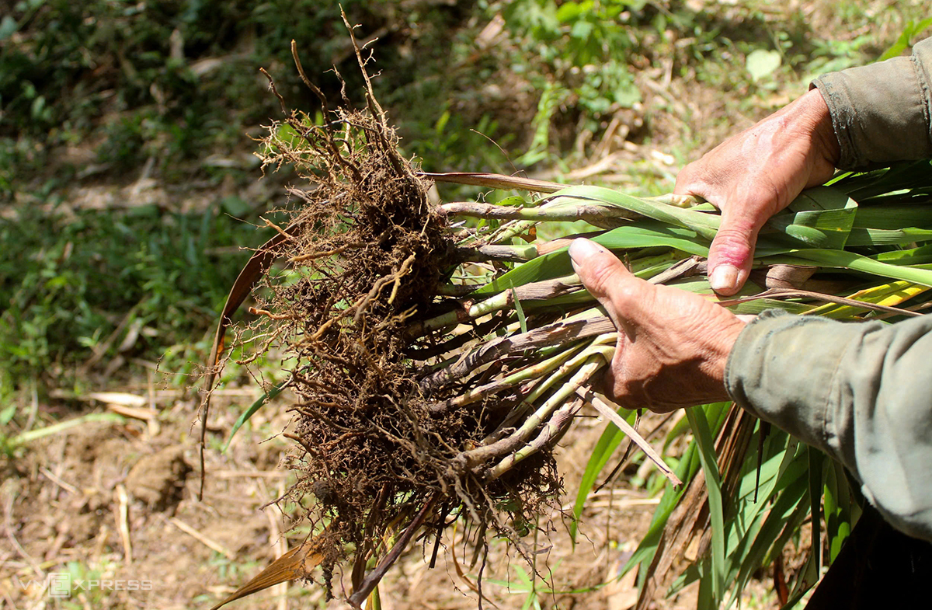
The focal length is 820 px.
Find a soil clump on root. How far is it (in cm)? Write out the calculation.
Pixel: (363, 355)
Endpoints: (307, 83), (434, 553)
Apparent span = √((434 − 307)² + (553 − 83)²) = 487 px
Physical span ≈ 29.0 cm
Distance from the camera = focal length × physical span ÷ apparent span = 820 × 29.0 ÷ 487 = 48.8 cm
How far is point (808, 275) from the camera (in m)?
0.498
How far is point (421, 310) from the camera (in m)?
0.512
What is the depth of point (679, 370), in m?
0.455
